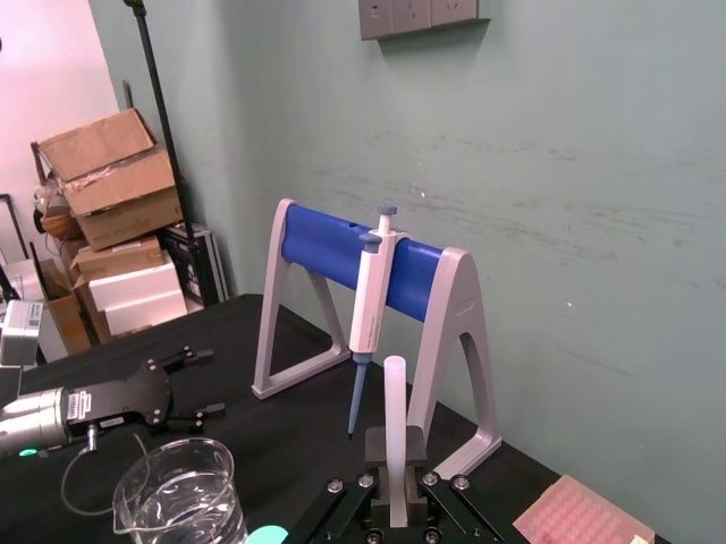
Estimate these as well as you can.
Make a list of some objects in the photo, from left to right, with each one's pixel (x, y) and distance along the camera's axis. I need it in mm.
cardboard box: [66, 313]; 2028 mm
cardboard box: [76, 152]; 1579 mm
cardboard box: [81, 290]; 1690 mm
cardboard box: [108, 292]; 1670 mm
cardboard box: [125, 221]; 1732 mm
cardboard box: [131, 256]; 1706 mm
cardboard box: [134, 177]; 1675 mm
cardboard box: [140, 314]; 1743 mm
glass beaker: [183, 491]; 404 mm
pipette: [377, 256]; 416 mm
blue and white pipette stand: [439, 289]; 387 mm

